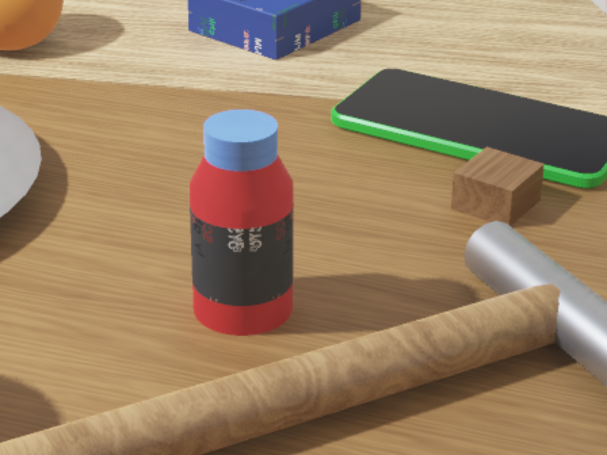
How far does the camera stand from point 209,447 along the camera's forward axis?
1.700 ft

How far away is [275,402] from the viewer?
52.5 centimetres

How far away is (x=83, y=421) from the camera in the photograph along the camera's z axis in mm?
504

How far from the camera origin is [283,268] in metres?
0.59

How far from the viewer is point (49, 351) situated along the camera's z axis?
584mm

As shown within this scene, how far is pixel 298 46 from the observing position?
0.85 metres

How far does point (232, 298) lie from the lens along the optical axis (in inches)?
23.09

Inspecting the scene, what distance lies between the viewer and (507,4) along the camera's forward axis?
926 millimetres

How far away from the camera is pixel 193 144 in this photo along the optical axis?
0.75m
